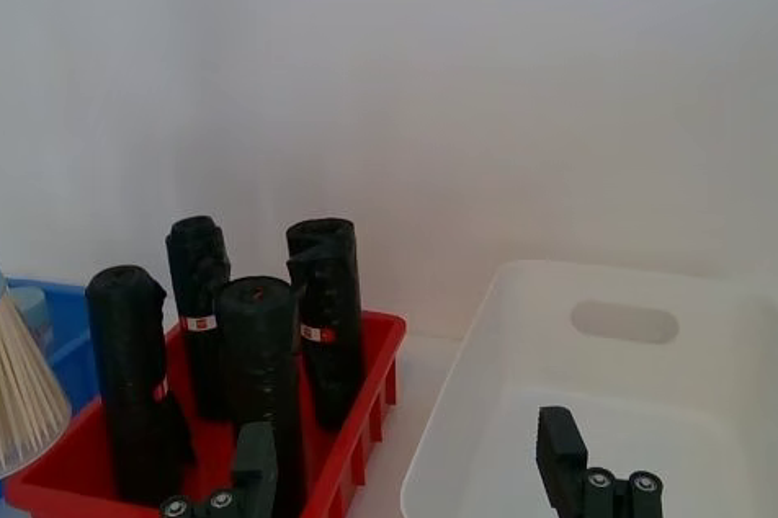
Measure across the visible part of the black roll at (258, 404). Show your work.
True span ≈ 3.8 cm
Edge pixels: (230, 406), (297, 402)
Span in pixels = √((297 - 230)² + (406 - 402)²) = 67 px
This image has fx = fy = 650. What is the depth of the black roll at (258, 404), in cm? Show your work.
Distance from the camera = focal length × true span / span in pixels = 650 × 3.8 / 67 = 36.9 cm
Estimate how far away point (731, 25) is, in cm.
44.9
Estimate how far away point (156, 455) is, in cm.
39.6
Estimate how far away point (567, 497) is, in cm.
14.4
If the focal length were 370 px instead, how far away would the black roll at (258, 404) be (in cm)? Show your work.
Distance from the camera = focal length × true span / span in pixels = 370 × 3.8 / 67 = 21.0 cm
